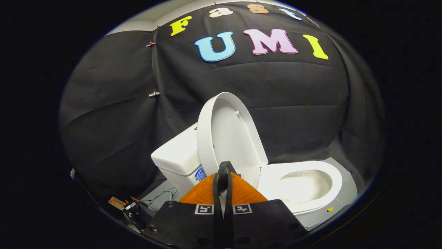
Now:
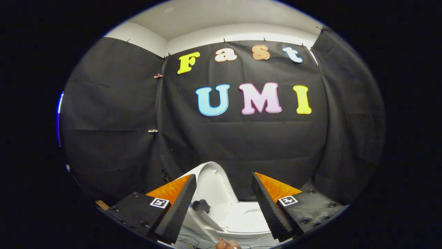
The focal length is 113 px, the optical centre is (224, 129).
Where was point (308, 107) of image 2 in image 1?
[323, 53]
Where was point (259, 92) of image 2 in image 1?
[268, 35]
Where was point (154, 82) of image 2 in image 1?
[147, 50]
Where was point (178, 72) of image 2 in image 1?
[171, 34]
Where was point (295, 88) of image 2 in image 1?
[304, 35]
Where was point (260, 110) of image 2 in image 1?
[274, 51]
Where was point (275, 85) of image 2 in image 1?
[283, 31]
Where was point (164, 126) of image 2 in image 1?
[165, 86]
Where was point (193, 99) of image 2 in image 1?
[193, 50]
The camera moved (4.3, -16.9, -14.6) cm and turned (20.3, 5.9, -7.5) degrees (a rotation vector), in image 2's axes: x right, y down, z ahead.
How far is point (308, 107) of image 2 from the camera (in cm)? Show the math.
Same point in image 1: (323, 53)
Lens distortion: too large to triangulate
Depth ≈ 82.1 cm
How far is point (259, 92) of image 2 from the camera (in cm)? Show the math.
Same point in image 1: (268, 35)
Lens distortion: too large to triangulate
Depth ≈ 93.0 cm
